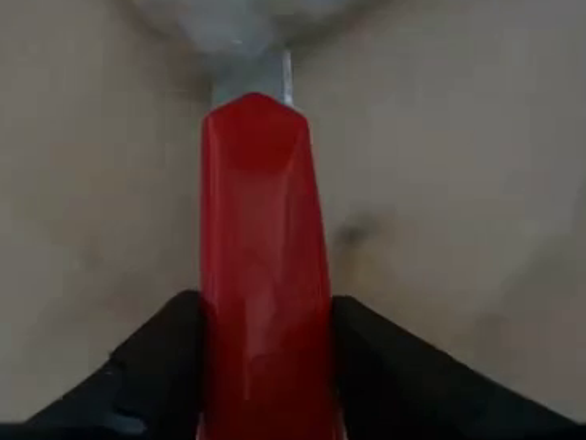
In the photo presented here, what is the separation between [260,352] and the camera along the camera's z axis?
0.307 ft

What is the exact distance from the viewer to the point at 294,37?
132 millimetres

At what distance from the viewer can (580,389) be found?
0.142 meters

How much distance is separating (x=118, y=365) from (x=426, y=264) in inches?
3.48

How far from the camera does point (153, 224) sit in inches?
5.06

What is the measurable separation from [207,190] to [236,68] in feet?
0.133

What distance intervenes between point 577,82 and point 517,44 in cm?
1.8

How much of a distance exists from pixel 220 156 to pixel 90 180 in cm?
4.4

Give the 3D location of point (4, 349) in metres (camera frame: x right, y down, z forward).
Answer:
(-0.074, 0.033, 0.124)

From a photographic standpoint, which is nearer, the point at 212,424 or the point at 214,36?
the point at 212,424

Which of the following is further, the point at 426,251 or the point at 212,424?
the point at 426,251

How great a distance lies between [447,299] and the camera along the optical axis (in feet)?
0.451

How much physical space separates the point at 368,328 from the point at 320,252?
1.9cm

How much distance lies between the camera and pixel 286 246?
0.328ft

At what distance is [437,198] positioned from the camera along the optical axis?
0.449ft

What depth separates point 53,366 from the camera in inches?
4.95

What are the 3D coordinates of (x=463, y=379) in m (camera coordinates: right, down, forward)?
(0.023, 0.022, 0.073)

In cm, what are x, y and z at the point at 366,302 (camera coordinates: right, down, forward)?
(1.8, 2.1, 13.5)

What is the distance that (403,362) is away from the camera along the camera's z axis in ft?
0.256

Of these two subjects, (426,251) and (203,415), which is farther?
(426,251)
